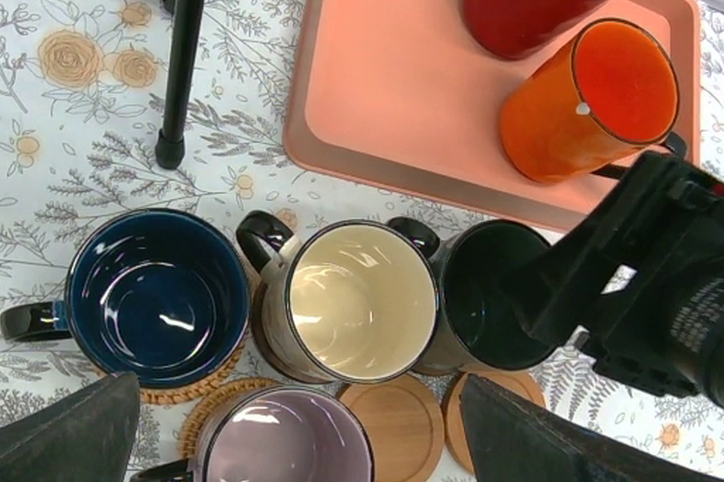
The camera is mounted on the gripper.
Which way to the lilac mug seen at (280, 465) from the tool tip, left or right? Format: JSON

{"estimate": "left"}

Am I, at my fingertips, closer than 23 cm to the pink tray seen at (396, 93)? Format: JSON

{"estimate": false}

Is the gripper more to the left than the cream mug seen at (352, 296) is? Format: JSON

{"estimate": true}

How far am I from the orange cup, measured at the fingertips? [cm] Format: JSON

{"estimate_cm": 37.9}

